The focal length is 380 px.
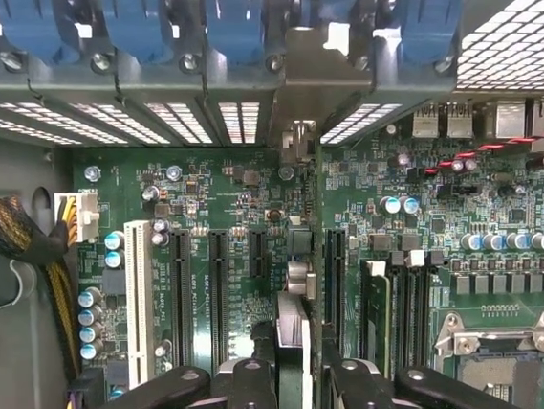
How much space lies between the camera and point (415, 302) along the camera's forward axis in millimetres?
204

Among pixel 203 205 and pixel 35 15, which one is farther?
pixel 203 205

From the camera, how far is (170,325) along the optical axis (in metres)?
0.197

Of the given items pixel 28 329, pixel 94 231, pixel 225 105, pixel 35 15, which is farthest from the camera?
pixel 94 231

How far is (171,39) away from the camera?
0.278ft

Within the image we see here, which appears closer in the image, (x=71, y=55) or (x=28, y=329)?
(x=71, y=55)

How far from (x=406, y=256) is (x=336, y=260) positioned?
3.6 cm

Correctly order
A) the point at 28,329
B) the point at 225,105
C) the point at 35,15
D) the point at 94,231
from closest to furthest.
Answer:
the point at 35,15
the point at 225,105
the point at 28,329
the point at 94,231

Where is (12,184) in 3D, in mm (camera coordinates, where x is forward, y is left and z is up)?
(156, 108, 8)

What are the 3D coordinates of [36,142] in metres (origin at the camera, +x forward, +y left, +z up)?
(0.161, 0.101, 0.027)

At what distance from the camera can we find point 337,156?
0.203m

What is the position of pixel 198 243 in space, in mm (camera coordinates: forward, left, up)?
(199, 39, -21)

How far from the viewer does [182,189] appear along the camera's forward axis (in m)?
0.198

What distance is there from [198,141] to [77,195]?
0.201 ft

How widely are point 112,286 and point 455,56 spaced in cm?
18.0

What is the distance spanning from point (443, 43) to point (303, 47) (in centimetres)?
3.1

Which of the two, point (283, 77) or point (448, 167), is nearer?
point (283, 77)

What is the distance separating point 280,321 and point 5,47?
0.109m

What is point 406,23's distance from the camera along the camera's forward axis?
8.0 cm

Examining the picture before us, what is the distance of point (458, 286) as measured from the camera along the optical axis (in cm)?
20.2

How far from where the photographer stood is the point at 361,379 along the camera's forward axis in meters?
0.096

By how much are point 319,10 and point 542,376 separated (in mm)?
238

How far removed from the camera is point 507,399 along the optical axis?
209 mm
